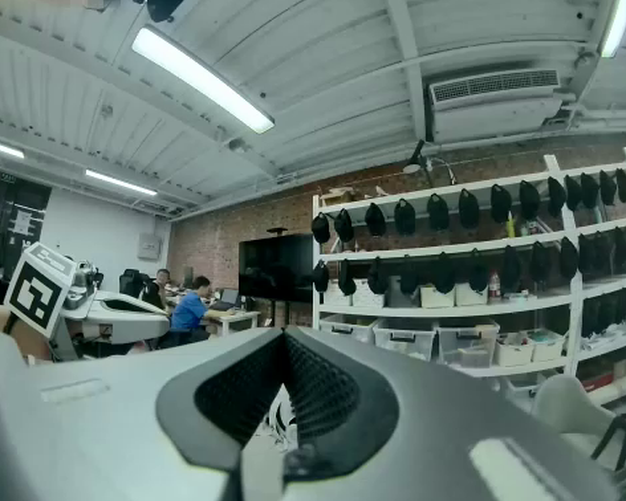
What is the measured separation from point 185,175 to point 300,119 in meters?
2.444

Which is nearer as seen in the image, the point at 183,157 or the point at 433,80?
the point at 433,80

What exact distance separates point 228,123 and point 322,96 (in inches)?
43.07

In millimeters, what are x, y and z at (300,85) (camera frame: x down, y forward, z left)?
(-1437, 1430, 71)

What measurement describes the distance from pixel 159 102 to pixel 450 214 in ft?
9.786

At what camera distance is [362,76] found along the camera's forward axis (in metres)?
1.148

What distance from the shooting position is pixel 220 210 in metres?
3.724

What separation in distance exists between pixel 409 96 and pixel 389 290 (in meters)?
1.768

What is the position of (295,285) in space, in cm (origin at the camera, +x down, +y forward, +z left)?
(36.5, 206.9, 18.0)

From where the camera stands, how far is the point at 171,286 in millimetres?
3569

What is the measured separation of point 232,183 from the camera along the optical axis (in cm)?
344.9

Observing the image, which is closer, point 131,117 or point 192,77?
point 192,77

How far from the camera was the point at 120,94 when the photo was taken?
0.989 m

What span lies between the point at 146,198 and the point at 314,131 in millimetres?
4252

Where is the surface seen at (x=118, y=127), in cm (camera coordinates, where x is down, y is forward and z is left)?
(-151.5, 155.1, 240.6)

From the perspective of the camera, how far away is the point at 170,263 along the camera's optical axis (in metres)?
4.701

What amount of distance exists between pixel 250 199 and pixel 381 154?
87.99 inches

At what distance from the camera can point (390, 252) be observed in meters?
1.427

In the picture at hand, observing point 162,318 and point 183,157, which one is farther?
point 183,157

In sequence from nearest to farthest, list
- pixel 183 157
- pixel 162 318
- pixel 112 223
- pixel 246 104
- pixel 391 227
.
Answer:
pixel 162 318, pixel 246 104, pixel 391 227, pixel 183 157, pixel 112 223

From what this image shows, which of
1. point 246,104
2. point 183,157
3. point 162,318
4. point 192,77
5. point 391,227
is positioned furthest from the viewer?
point 183,157

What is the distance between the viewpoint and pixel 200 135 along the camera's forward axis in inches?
70.11

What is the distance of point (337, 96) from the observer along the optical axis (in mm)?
1585
